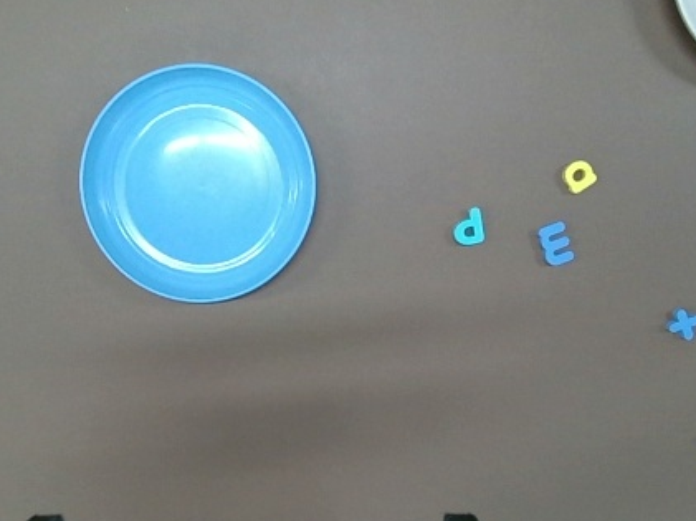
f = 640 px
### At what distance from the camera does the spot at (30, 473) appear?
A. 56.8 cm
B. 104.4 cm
A.

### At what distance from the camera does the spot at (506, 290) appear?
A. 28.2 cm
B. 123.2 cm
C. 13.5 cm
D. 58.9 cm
D.

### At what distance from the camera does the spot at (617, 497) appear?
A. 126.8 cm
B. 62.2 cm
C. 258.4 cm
B.

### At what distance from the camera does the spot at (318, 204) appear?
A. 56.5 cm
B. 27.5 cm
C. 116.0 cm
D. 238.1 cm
A.

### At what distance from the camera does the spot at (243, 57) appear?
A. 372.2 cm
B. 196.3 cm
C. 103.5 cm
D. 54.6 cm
D.

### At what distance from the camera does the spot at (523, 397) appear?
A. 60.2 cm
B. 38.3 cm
A.

